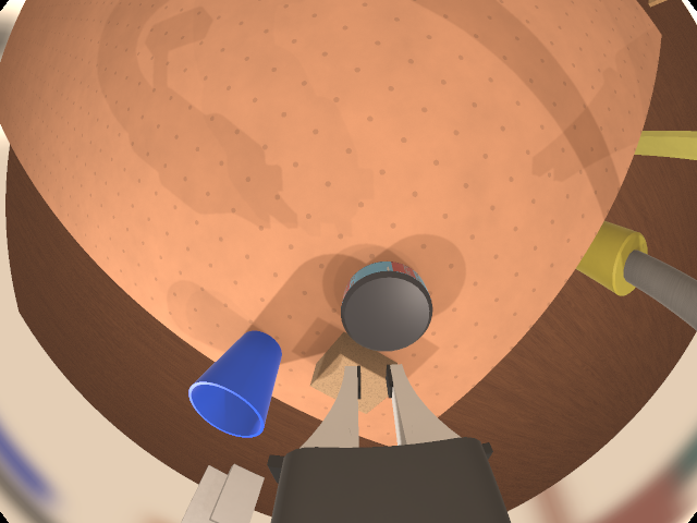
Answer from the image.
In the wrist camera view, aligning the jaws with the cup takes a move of 110 millimetres left and 58 millimetres down.
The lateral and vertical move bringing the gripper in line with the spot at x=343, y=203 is 21 millimetres left and 83 millimetres up.
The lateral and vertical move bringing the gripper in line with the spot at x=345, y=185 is 18 millimetres left and 99 millimetres up.
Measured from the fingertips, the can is 90 millimetres away.
